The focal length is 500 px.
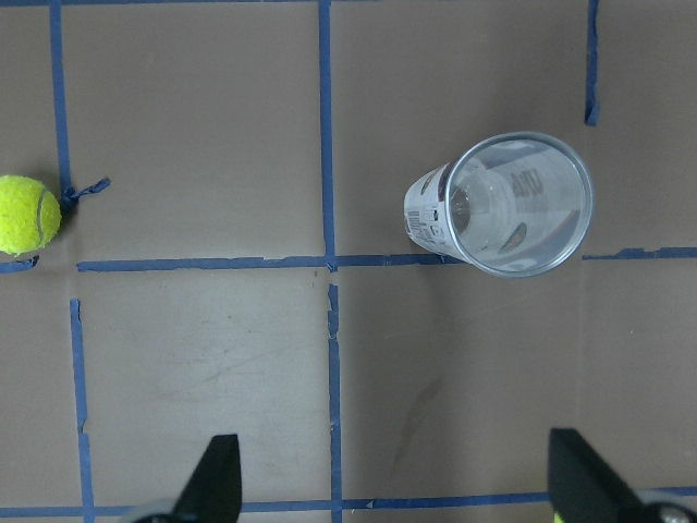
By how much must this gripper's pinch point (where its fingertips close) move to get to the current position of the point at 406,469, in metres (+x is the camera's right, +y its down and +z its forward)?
(0.040, 0.145, 0.331)

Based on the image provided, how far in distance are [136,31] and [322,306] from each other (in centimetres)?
30.1

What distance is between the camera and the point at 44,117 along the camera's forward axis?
45.5cm

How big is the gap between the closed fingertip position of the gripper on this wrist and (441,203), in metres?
0.155

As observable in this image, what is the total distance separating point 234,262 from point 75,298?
0.153 m

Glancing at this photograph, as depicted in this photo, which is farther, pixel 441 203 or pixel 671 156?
pixel 671 156

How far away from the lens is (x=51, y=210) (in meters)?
0.432

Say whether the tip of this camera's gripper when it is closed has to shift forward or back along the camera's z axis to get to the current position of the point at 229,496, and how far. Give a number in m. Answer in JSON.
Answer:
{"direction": "back", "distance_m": 0.028}

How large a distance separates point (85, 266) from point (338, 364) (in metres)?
0.253

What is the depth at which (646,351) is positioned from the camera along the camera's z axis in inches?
19.16

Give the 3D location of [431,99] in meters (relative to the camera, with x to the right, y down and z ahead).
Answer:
(0.072, -0.147, 0.462)

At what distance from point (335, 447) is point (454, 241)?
0.298m

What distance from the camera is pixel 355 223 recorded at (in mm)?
470

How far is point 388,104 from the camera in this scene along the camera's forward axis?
0.461 meters

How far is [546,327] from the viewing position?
483mm

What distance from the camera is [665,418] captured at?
0.493m

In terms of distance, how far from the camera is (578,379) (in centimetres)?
48.8

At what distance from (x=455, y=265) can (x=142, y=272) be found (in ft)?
0.964

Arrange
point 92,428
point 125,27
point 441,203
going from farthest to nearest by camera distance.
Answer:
point 92,428, point 125,27, point 441,203

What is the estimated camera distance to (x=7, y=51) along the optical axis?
17.70 inches

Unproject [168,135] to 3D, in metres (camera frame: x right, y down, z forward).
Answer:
(-0.169, -0.114, 0.459)

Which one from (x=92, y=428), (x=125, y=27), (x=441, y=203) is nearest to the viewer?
(x=441, y=203)

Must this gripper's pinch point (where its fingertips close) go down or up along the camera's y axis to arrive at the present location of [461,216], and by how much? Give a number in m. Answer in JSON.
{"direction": "up", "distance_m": 0.099}

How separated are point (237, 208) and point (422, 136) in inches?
7.19

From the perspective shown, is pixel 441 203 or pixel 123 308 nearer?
pixel 441 203

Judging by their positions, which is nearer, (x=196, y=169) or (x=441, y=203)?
(x=441, y=203)

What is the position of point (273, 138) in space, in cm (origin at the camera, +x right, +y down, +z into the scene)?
(-7.3, -11.1, 46.2)
